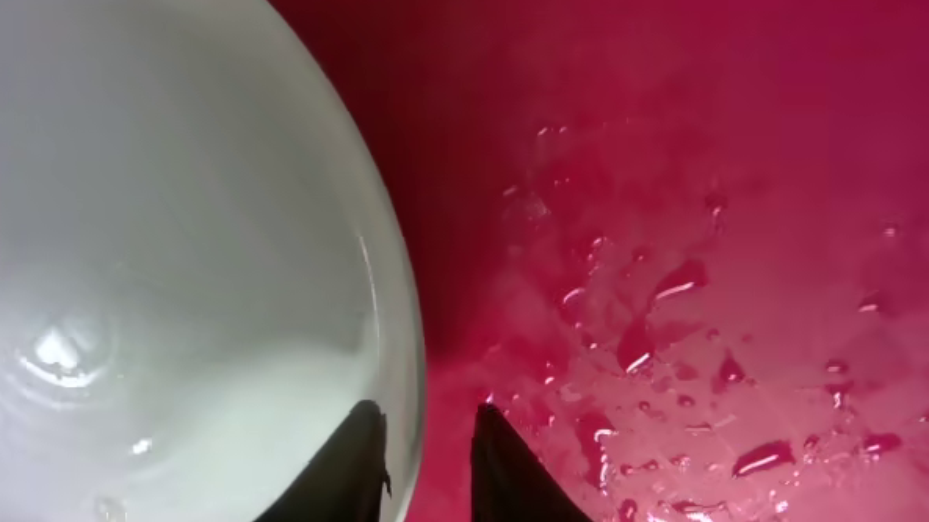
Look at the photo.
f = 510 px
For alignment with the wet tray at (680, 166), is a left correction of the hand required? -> no
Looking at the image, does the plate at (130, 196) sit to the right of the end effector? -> no
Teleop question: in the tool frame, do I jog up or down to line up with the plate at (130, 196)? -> up
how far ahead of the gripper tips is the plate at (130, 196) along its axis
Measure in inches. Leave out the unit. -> 1.4
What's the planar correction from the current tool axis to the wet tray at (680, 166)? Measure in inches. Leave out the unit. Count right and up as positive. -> (2.0, 1.7)
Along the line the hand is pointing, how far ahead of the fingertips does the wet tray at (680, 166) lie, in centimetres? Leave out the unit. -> 2.6
